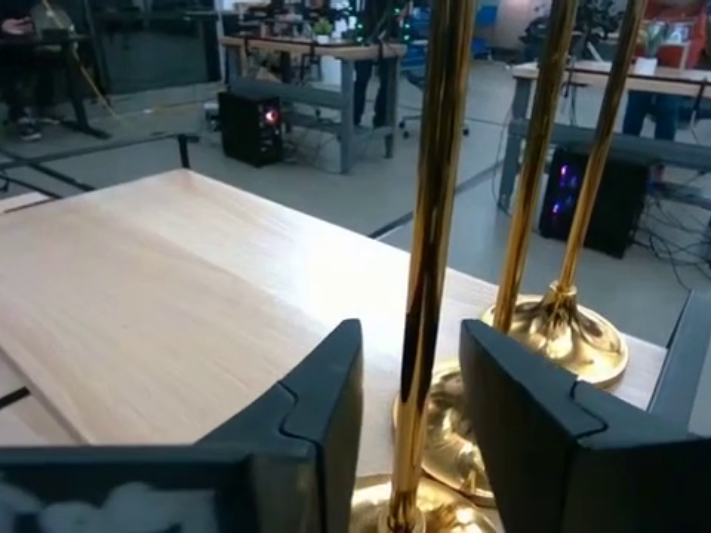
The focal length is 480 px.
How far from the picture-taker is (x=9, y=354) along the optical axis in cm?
21.2

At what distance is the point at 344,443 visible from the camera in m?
0.076

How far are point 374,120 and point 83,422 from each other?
11.978 ft

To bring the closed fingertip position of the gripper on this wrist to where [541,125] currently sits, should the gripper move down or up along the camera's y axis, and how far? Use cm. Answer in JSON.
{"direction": "up", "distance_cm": 5.5}

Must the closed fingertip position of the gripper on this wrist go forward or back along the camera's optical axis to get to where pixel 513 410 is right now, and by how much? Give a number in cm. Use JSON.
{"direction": "back", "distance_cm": 3.2}

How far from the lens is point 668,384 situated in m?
0.153

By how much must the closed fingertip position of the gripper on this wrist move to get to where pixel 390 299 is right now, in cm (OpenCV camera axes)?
(0.4, 0.0, 14.6)

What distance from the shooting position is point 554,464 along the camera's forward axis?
0.212 feet

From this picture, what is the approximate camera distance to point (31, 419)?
36.8 cm

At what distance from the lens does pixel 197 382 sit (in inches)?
7.77

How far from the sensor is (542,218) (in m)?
2.676

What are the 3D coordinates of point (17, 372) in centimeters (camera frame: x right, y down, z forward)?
(-14.3, 4.5, 20.8)

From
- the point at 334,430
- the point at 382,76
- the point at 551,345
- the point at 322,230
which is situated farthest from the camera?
the point at 382,76

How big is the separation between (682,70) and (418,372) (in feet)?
10.285

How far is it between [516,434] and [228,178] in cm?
344.8

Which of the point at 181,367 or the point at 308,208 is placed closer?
the point at 181,367

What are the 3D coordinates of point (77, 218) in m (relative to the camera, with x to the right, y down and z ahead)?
(-0.190, -0.033, 0.337)

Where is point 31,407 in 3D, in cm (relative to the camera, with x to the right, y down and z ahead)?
(-24.8, 10.9, 37.8)

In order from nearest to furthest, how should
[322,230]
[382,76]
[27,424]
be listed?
[322,230]
[27,424]
[382,76]

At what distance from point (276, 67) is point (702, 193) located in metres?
2.921

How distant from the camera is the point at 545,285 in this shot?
220.5 cm

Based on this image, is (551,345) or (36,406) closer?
(551,345)

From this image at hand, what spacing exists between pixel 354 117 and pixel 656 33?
190.1 centimetres

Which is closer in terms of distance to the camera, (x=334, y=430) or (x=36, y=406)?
(x=334, y=430)

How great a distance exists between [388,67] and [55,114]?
2.937 meters

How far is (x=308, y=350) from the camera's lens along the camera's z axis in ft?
0.710

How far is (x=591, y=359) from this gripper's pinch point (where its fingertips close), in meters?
0.116
